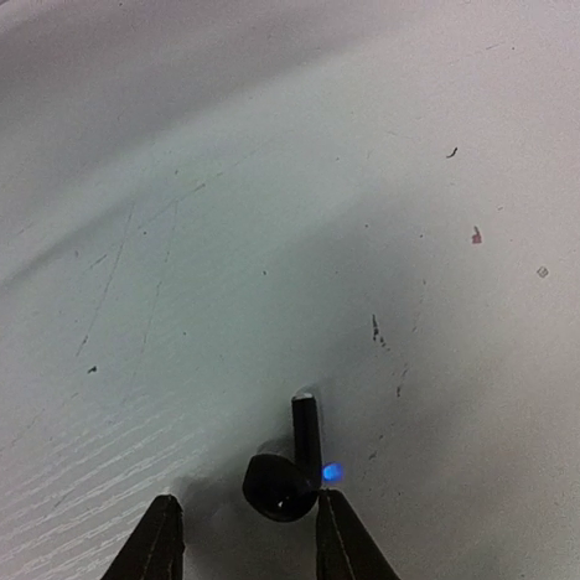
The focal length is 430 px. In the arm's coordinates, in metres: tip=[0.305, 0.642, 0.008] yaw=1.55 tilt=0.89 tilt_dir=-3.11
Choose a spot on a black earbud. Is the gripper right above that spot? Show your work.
Black earbud: at (279, 486)
Spot straight below the gripper: (250, 514)
Error right in the picture ≈ 0.007 m
Error up in the picture ≈ 0.007 m
Picture right, in the arm's axes = (cos(yaw), sin(yaw)) = (cos(1.55), sin(1.55)) = (0.021, 1.000)
Picture up, in the arm's axes = (-sin(yaw), cos(yaw)) = (-1.000, 0.021)
Move = error right · picture right + error up · picture up = 0.007 · (0.021, 1.000) + 0.007 · (-1.000, 0.021) = (-0.007, 0.007) m
Target = tip + move = (0.305, 0.642) + (-0.007, 0.007) = (0.298, 0.649) m
Distance to move = √((-0.007)² + 0.007²) = 0.010 m
Lined up (within 0.02 m)? 0.010 < 0.02, so yes
